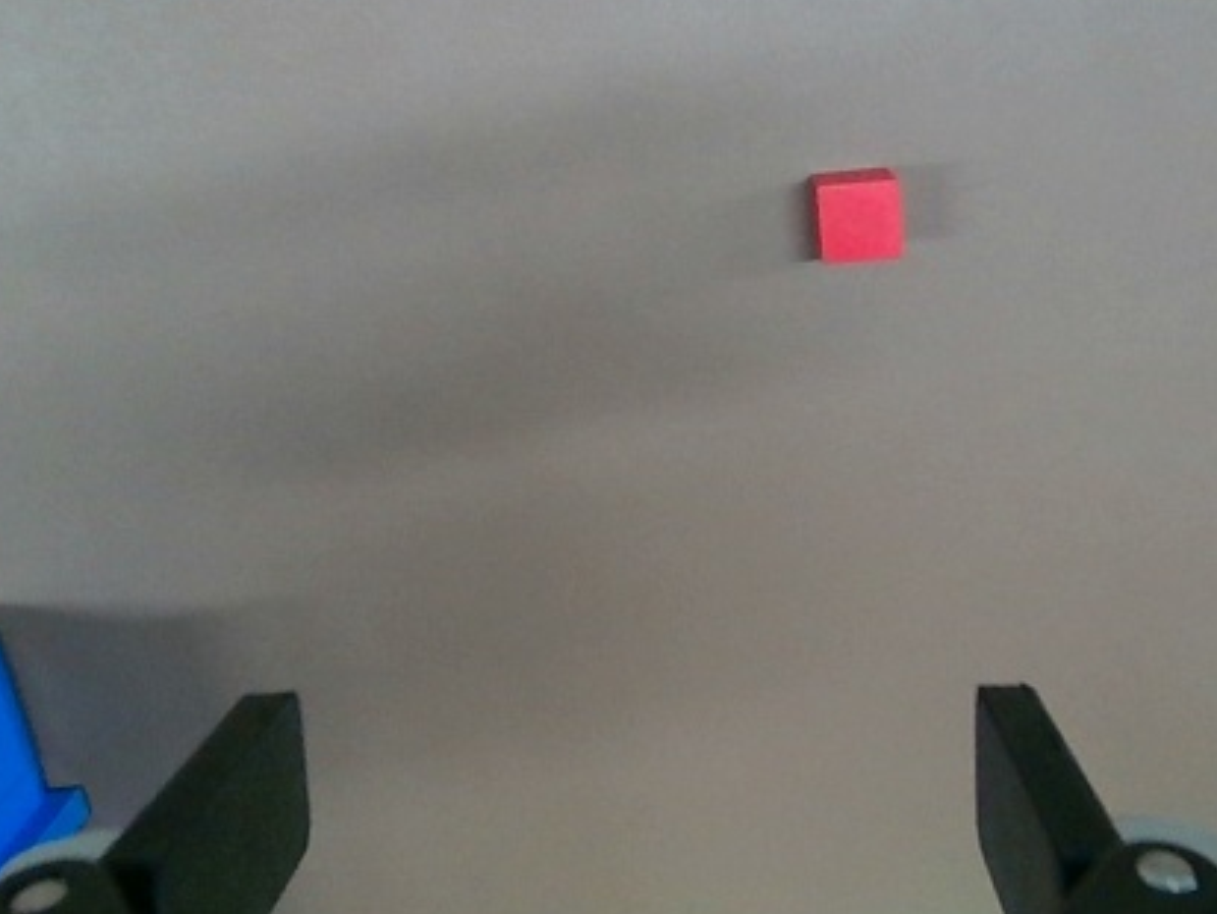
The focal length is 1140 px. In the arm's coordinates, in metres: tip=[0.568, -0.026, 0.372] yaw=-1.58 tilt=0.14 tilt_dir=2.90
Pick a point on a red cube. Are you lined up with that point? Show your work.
Red cube: pixel (858, 204)
Going straight down, the gripper lands at: (711, 215)
Error right in the picture ≈ 0.065 m
Error up in the picture ≈ 0.010 m
Picture right, in the arm's axes = (cos(yaw), sin(yaw)) = (cos(-1.58), sin(-1.58)) = (-0.009, -1.000)
Picture up, in the arm's axes = (-sin(yaw), cos(yaw)) = (1.000, -0.009)
Move = error right · picture right + error up · picture up = 0.065 · (-0.009, -1.000) + 0.010 · (1.000, -0.009) = (0.009, -0.065) m
Target = tip + move = (0.568, -0.026) + (0.009, -0.065) = (0.577, -0.091) m
Distance to move = √(0.009² + (-0.065)²) = 0.066 m
Lined up (within 0.02 m)? 0.066 ≥ 0.02, so no
